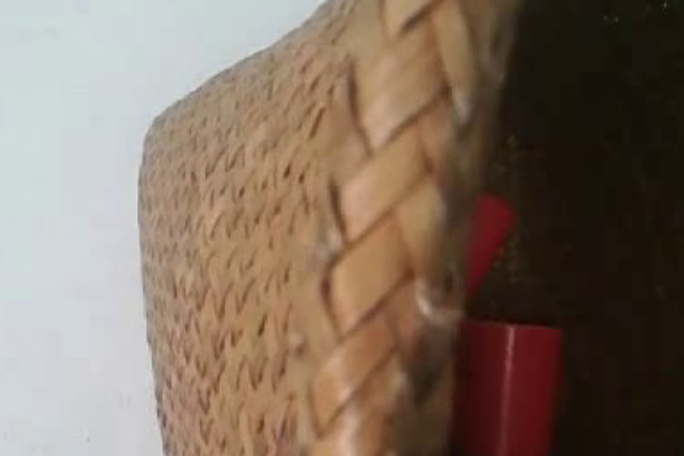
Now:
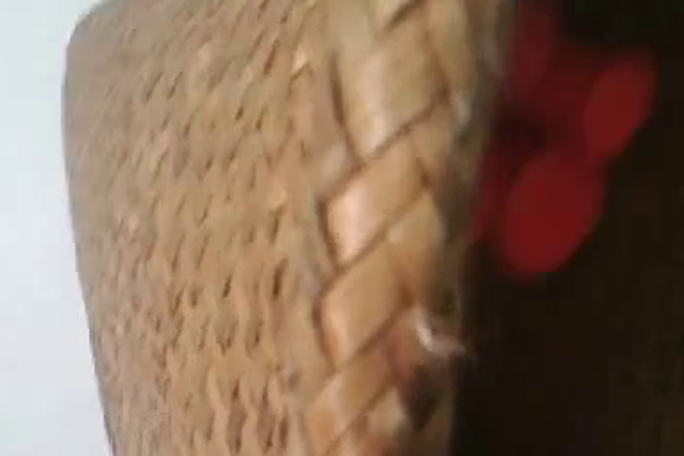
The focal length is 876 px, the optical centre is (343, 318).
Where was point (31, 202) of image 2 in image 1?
[33, 164]
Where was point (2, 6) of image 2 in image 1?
out of view
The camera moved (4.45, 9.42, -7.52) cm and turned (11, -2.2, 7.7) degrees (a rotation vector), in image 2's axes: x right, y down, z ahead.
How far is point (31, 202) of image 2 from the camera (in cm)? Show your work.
Same point in image 1: (33, 164)
Lens distortion: small
Without the rotation = (33, 164) rotated by (-11, 2.2, -7.7) degrees = (67, 374)
Shift in y = 374 - 202 = 172 px
Pixels from centre = 374 - 318 = 56 px
Depth = (focal length · move down - pixels from centre · move ahead) / shift = (876 · 9.42 - 56 · (-7.52)) / 172 = (8251.92 - (-421.12)) / 172 = 8673.04 / 172 = 50.4 cm
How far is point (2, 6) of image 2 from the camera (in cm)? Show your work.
Same point in image 1: out of view, so can't triangulate
Estimated depth ≈ 60.6 cm
